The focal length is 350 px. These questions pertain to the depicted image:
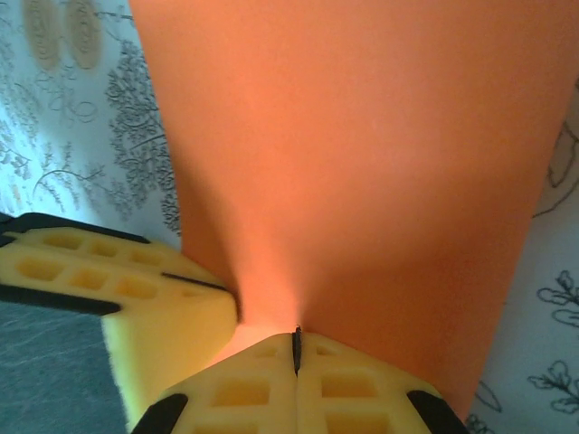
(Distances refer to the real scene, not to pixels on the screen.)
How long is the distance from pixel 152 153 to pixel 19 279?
0.06 m

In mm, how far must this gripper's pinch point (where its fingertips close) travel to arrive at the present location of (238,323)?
27

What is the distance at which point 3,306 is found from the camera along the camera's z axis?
72 millimetres

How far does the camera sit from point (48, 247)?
97 millimetres

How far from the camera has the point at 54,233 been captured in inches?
4.16

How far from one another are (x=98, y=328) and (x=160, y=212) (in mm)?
56

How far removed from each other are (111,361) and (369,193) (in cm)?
7.0

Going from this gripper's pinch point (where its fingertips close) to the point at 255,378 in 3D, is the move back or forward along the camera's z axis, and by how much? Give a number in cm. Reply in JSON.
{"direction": "back", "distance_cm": 2.3}

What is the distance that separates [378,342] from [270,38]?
6.8cm

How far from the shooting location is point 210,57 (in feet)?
0.28

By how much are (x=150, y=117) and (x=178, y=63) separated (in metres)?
0.03

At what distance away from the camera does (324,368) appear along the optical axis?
0.07 meters

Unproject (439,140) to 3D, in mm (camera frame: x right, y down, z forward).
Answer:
(24, -12, 58)

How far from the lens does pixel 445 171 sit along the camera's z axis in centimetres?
5.9

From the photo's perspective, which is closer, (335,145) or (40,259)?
(335,145)

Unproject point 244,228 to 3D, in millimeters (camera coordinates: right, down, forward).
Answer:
(-13, 3, 94)

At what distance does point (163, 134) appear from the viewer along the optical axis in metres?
0.12

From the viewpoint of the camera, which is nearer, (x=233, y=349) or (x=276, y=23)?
(x=276, y=23)

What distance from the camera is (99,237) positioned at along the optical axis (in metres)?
0.11

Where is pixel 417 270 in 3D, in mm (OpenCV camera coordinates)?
(24, 10, 67)

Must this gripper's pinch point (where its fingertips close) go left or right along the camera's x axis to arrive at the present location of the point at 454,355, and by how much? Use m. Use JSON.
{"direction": "right", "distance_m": 0.031}

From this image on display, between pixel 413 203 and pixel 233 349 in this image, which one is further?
pixel 233 349

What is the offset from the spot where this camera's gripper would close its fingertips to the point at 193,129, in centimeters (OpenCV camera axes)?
(-2.9, -6.0, 0.5)

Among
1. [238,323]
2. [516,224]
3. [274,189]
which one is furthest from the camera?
[238,323]

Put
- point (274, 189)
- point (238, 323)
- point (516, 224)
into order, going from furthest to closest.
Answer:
point (238, 323), point (274, 189), point (516, 224)

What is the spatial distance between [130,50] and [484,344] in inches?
5.05

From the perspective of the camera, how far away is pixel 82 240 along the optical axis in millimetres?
109
